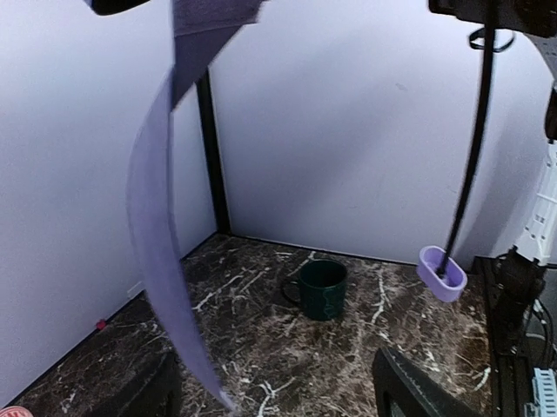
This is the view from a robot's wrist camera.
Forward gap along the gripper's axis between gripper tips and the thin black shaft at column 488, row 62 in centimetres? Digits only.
7.9
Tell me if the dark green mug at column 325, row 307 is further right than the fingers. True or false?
true
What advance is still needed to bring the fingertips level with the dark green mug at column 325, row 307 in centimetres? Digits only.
32.2
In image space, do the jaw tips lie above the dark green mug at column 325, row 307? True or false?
false
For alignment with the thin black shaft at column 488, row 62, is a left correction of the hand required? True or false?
false
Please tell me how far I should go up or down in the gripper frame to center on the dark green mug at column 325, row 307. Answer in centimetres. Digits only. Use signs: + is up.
-27.1
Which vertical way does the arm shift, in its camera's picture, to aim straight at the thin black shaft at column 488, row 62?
up
